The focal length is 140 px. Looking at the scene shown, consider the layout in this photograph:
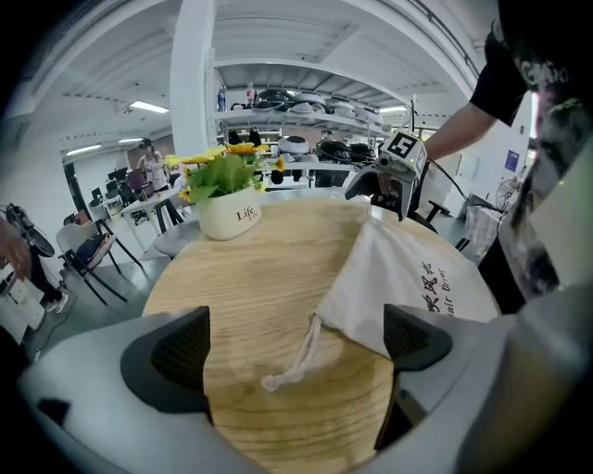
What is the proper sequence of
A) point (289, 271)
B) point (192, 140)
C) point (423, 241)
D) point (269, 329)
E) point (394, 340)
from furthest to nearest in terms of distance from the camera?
point (192, 140)
point (423, 241)
point (289, 271)
point (269, 329)
point (394, 340)

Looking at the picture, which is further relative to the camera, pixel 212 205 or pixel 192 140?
pixel 192 140

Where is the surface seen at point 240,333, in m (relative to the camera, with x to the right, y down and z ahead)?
(-0.057, 0.092, 0.115)

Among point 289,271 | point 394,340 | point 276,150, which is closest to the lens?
point 394,340

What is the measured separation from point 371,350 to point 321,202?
360 millimetres

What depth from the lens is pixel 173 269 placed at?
17.0 cm

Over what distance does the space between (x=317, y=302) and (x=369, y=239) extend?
5.72 inches

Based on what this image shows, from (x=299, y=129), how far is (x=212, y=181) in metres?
1.68

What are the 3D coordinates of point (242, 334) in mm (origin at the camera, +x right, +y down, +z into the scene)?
(-55, 92, 115)

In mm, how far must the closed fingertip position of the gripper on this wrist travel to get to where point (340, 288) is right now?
53

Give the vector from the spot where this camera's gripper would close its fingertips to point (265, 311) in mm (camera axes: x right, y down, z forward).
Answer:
(-44, 23, 27)

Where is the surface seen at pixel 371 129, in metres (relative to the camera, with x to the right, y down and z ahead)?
(0.674, -1.041, 1.030)

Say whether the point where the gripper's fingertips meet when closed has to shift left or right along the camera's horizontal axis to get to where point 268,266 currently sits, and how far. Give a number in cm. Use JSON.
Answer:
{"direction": "left", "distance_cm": 5.1}

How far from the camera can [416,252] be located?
21.2cm

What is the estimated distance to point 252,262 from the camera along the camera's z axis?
0.640 feet

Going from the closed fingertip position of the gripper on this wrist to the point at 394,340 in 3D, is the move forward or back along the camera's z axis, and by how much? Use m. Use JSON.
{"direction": "back", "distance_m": 0.025}

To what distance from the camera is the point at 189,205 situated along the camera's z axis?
85.2 cm

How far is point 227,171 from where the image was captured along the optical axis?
0.20m

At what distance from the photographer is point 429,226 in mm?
841

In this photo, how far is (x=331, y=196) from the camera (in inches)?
62.85

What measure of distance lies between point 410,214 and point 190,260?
1.47 m

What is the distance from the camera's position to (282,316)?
0.13 m

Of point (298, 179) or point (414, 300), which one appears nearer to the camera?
point (414, 300)

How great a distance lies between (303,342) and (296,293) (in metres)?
0.05

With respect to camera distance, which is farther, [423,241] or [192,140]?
[192,140]

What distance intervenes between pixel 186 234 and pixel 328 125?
61.09 inches

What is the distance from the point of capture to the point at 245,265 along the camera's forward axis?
0.19 metres
